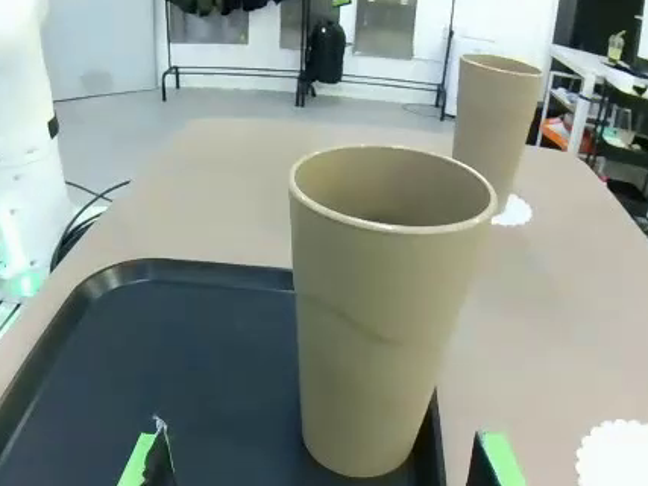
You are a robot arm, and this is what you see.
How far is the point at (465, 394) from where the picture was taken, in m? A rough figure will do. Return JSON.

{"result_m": 0.34}

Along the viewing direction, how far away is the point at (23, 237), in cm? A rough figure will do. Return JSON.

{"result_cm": 63}

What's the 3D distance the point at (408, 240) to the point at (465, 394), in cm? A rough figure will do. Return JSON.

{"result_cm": 19}

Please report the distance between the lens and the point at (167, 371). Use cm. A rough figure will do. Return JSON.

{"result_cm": 34}

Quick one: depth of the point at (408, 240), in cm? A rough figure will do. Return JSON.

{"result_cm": 19}

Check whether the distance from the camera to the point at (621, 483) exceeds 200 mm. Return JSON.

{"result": true}

